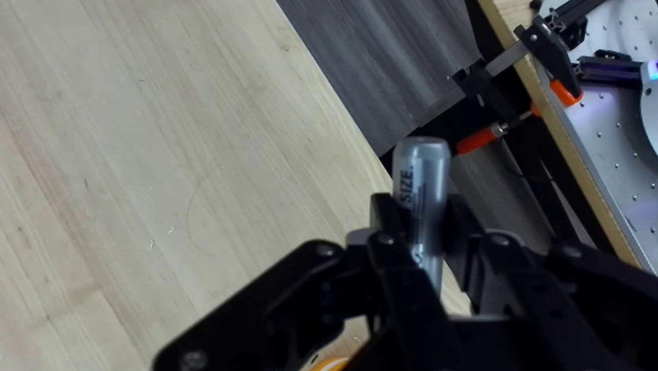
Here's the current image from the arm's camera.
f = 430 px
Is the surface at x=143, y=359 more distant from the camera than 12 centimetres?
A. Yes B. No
A.
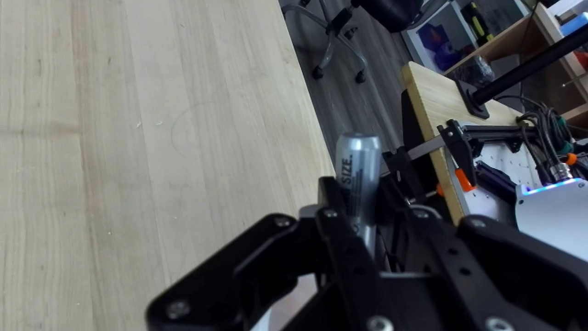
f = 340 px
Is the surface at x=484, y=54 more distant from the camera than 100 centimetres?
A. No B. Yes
B.
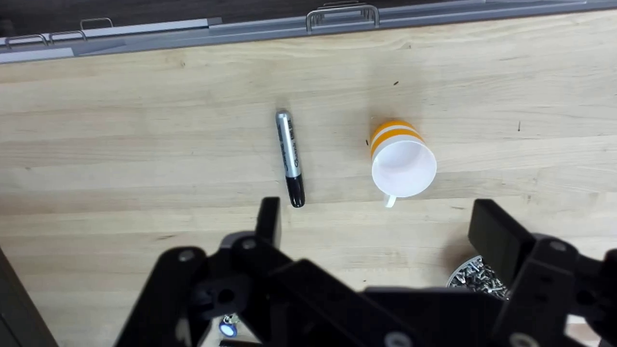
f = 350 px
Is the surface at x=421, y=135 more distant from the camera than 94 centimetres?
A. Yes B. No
B.
